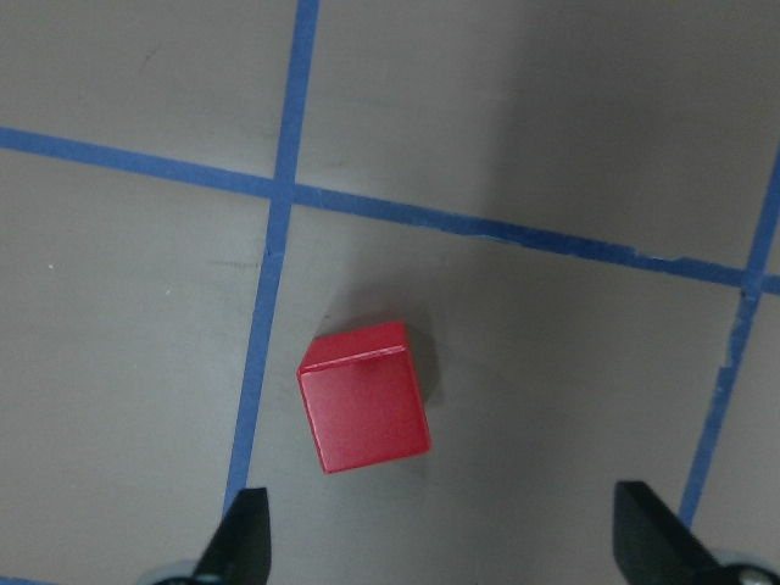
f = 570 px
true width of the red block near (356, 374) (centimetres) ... 4
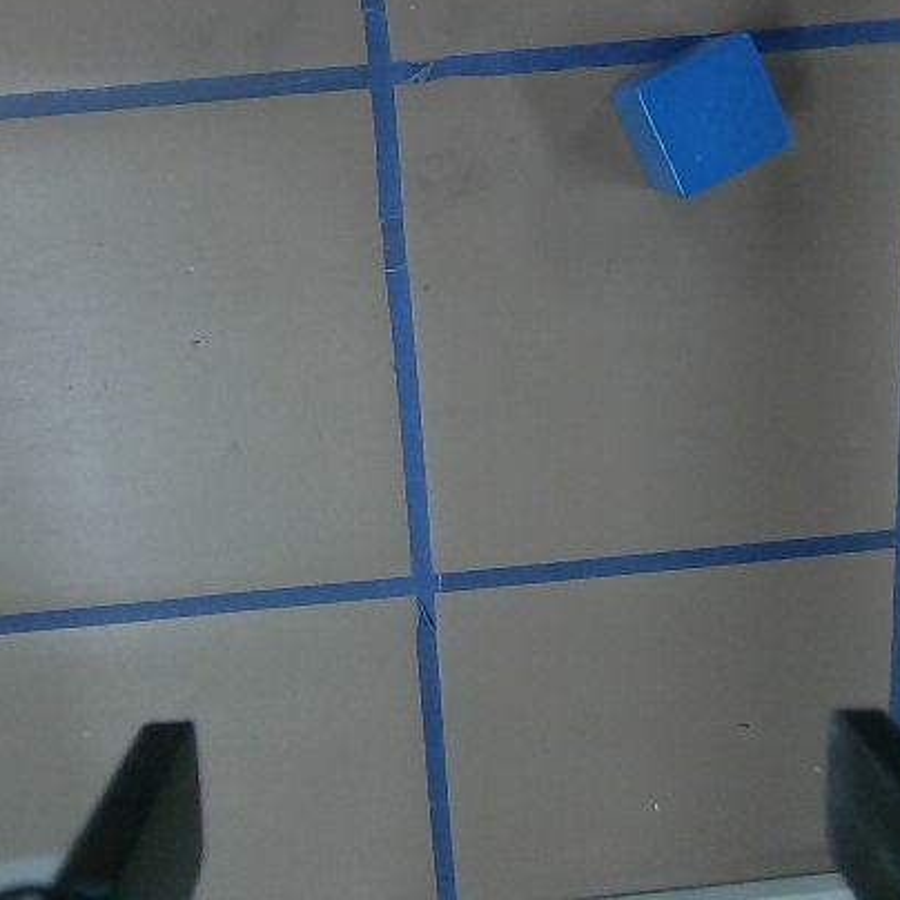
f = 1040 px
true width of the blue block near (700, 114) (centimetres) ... 6
